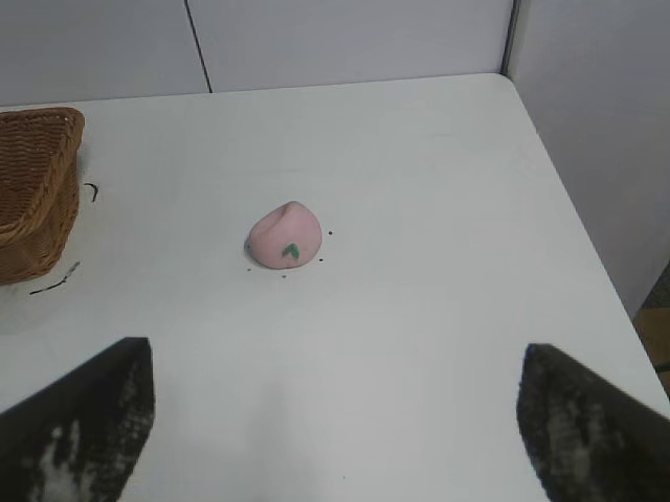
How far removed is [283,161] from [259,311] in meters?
0.22

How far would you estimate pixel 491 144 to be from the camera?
0.62m

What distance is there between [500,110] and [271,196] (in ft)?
1.03

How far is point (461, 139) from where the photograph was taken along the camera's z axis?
626 mm

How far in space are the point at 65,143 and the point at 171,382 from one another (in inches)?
10.40

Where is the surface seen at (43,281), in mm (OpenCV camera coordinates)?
(-265, 38, 486)

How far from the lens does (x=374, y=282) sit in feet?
1.54

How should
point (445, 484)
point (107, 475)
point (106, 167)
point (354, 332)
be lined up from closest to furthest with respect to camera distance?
point (107, 475)
point (445, 484)
point (354, 332)
point (106, 167)

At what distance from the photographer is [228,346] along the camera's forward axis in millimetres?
426

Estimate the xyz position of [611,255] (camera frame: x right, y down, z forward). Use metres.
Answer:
(0.471, 0.028, 0.934)

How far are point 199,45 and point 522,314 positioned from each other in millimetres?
517

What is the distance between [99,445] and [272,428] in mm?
294

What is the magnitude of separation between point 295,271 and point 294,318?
0.05 metres

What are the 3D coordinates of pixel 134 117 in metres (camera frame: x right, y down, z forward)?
(-0.262, -0.157, 0.694)

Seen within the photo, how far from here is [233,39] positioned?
68.7cm

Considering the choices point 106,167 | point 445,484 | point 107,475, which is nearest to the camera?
point 107,475

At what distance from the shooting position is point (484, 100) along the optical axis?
2.254ft

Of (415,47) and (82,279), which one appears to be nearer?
(82,279)

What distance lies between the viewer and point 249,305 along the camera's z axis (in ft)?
1.50

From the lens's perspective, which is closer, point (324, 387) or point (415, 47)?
point (324, 387)

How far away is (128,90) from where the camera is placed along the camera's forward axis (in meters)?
0.73

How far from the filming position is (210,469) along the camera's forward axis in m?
0.35

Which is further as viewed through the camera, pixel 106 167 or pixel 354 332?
pixel 106 167
